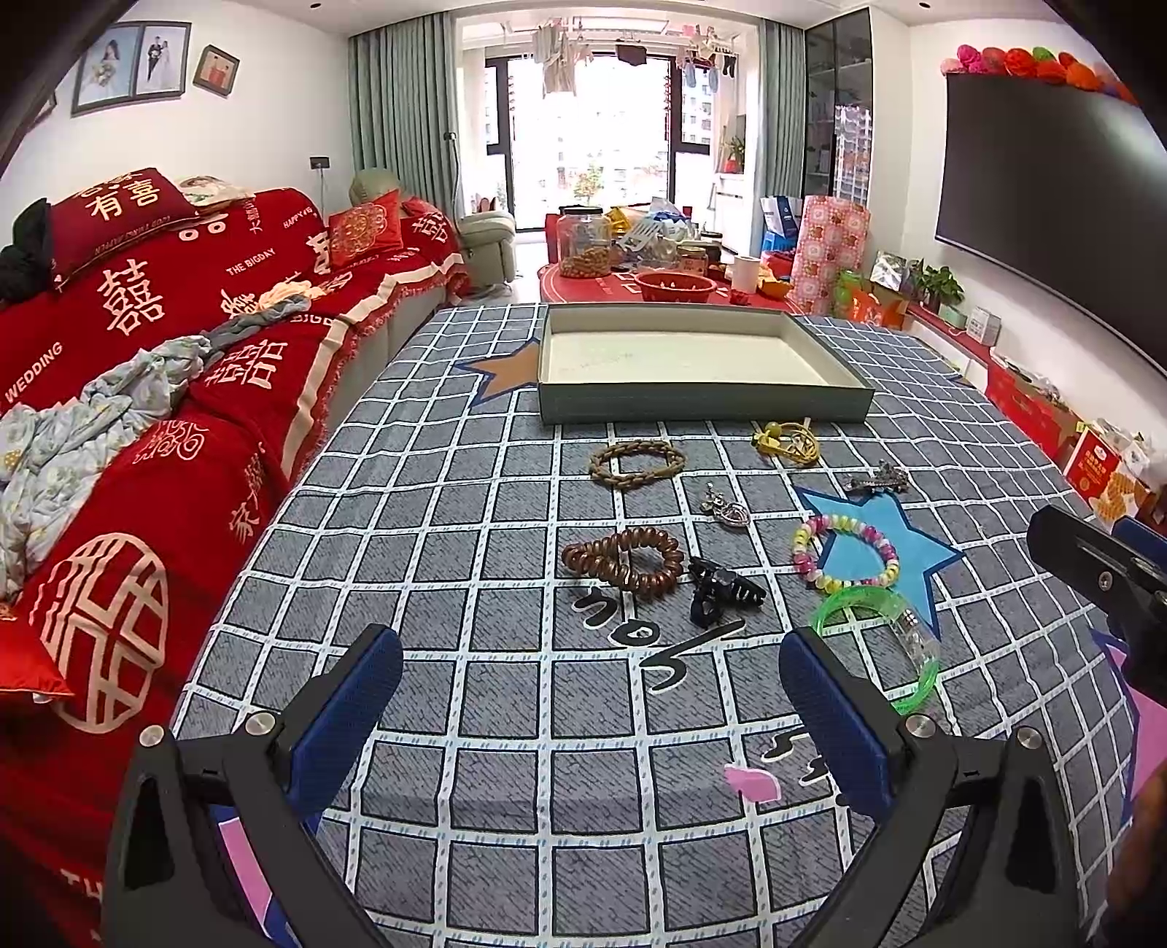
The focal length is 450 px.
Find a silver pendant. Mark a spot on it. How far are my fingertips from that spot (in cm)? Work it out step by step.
Where the fingertips would meet: at (588, 616), depth ≈ 13.1 cm
Silver pendant: at (731, 515), depth ≈ 25.7 cm
Forward = object depth - fingertip depth = 25.7 - 13.1 = 12.6 cm
Right of the fingertips ≈ 8.4 cm
Down from the fingertips ≈ -2.5 cm
Distance = √(forward² + right² + down²) = √(12.6² + 8.4² + (-2.5)²) = 15.3 cm
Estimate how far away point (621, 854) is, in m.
0.125
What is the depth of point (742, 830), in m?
0.128
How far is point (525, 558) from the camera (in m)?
0.239
